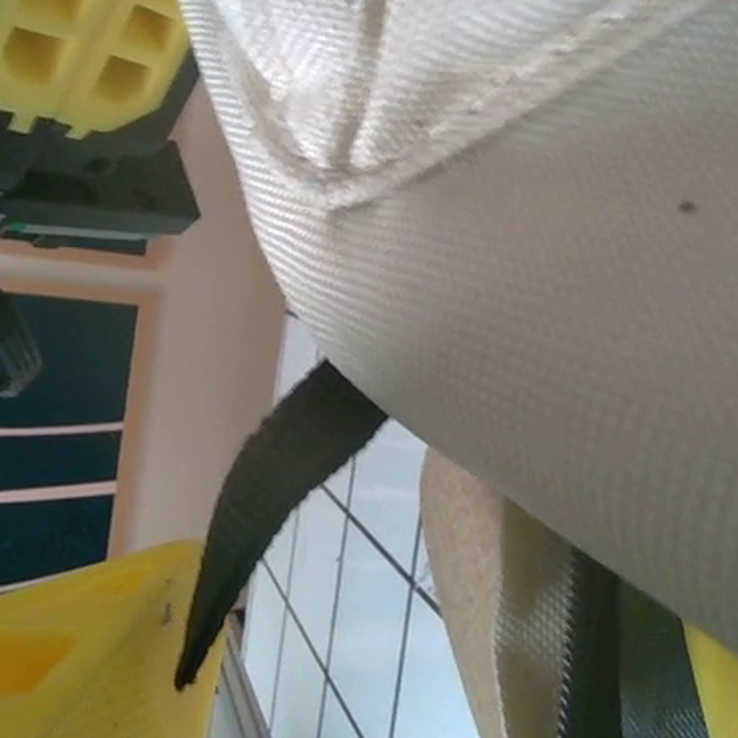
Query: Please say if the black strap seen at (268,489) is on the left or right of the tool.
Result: left
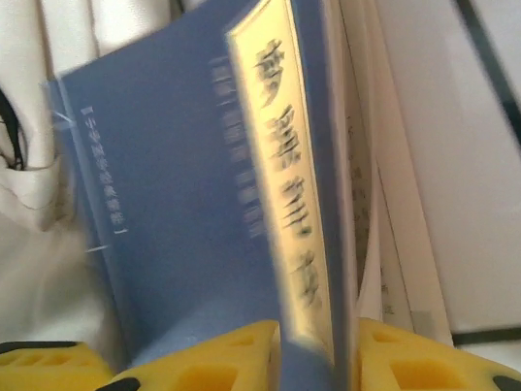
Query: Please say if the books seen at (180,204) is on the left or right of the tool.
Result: left
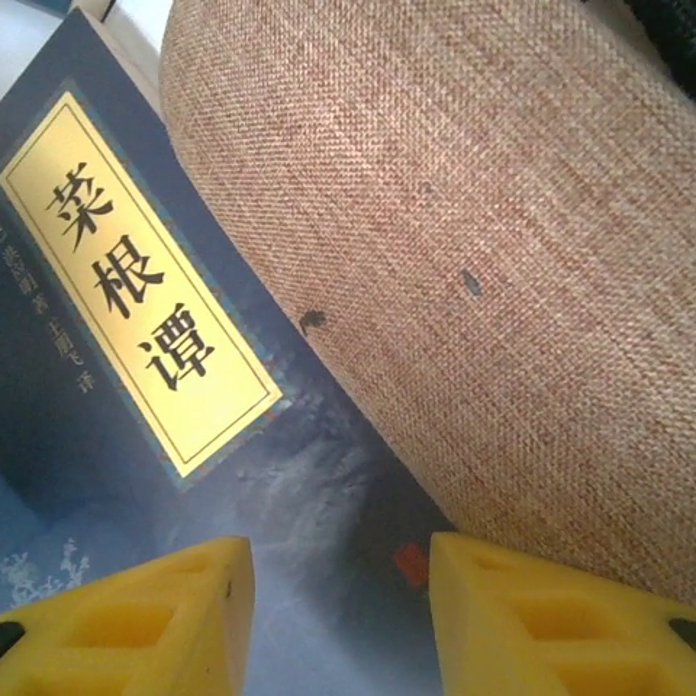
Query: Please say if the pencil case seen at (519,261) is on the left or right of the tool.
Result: right
